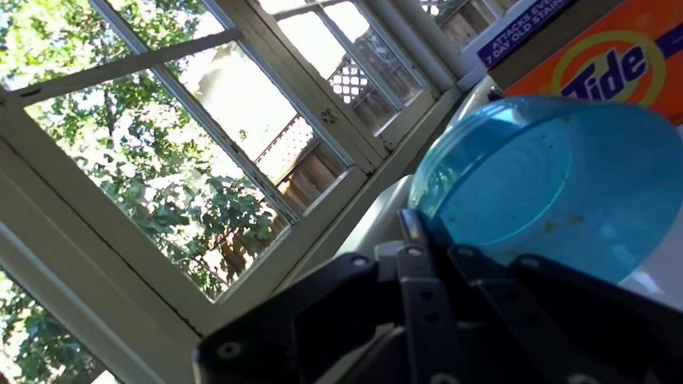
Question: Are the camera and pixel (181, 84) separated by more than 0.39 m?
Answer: Yes

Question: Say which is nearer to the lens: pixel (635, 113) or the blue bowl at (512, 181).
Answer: Pixel (635, 113) sits closer.

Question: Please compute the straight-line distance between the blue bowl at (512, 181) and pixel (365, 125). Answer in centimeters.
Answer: Best guess: 87.9 cm.

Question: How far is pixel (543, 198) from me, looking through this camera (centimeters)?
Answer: It's roughly 20.3 cm from the lens.

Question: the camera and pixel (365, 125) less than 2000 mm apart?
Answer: Yes

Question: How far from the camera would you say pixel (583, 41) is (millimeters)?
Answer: About 520 mm.

